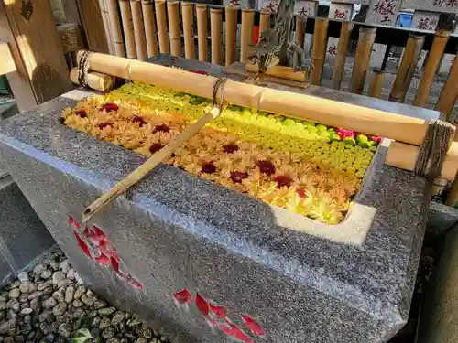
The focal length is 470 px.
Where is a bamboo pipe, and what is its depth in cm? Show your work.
Pixel: (268, 98)
Endpoints: (79, 54), (425, 131)
Size in pixels = sqrt((425 - 79)**2 + (131 - 54)**2) = 354 px
Actual size ~ 105.0 cm
Distance = focal length * actual size / size in pixels = 470 * 105.0 / 354 = 139.4 cm
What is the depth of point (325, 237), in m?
1.141
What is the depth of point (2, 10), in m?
1.632
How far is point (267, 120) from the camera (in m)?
1.610
